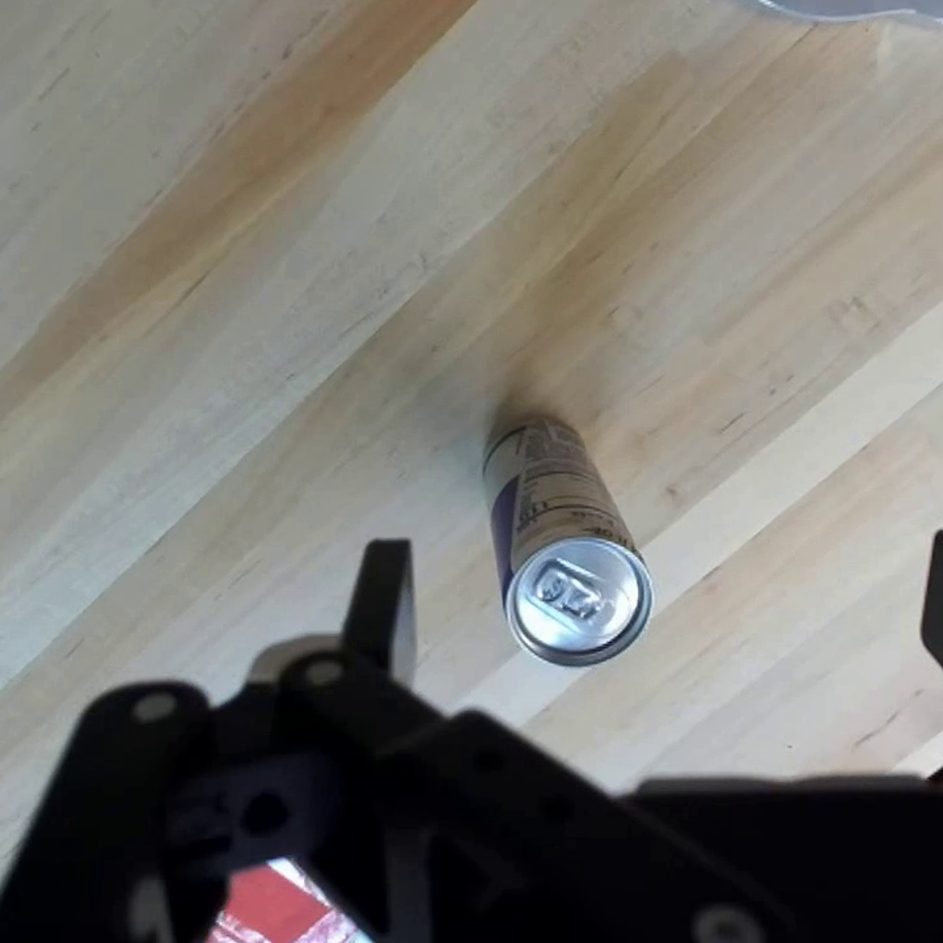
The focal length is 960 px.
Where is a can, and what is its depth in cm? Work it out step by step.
Pixel: (571, 550)
Edge pixels: (495, 558), (615, 506)
Size in the image = sqrt((615 - 495)^2 + (558 - 506)^2) = 131 px
True size ≈ 4.7 cm
Distance from the camera = focal length * true size / size in the image = 960 * 4.7 / 131 = 34.4 cm
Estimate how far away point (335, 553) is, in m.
0.464
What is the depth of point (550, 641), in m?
0.337
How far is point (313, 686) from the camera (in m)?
0.110
